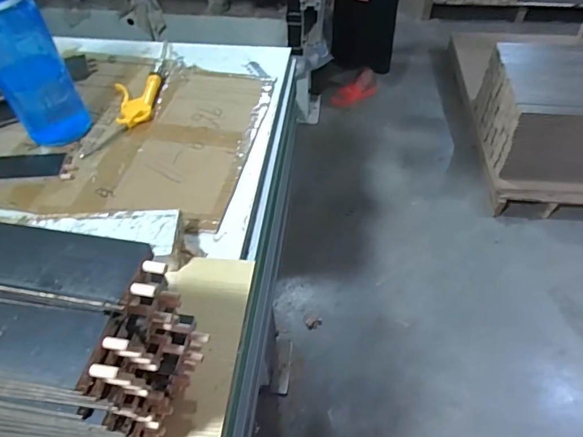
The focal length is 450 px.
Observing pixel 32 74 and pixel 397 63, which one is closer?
pixel 32 74

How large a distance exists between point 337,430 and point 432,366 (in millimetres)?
344

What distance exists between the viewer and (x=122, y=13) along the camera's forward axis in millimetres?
1938

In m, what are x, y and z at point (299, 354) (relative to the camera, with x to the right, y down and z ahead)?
(0.026, 0.435, 1.410)

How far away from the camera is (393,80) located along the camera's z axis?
7.754 feet

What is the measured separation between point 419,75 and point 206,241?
81.09 inches

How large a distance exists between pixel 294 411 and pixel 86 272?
3.550ft

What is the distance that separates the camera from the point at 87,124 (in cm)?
83.0

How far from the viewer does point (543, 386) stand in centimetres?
129.7

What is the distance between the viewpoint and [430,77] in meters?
2.353

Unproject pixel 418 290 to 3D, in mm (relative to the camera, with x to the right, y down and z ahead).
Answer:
(435, 245, 1504)

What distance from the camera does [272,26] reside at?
6.098 feet

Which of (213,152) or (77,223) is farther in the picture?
(213,152)

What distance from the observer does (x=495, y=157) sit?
68.61 inches

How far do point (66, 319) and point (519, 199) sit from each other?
1.775 metres

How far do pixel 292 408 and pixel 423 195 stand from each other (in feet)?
3.342

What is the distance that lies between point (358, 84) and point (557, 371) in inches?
59.17

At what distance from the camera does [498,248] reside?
166.9cm

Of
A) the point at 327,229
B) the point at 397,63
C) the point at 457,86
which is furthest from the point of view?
the point at 397,63

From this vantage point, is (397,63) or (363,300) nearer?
(363,300)

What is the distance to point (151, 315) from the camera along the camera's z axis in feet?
1.199

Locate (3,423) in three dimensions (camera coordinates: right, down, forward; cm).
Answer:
(-25.9, 18.6, 41.1)

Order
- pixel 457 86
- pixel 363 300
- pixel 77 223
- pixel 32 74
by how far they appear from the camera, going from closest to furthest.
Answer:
pixel 77 223, pixel 32 74, pixel 363 300, pixel 457 86
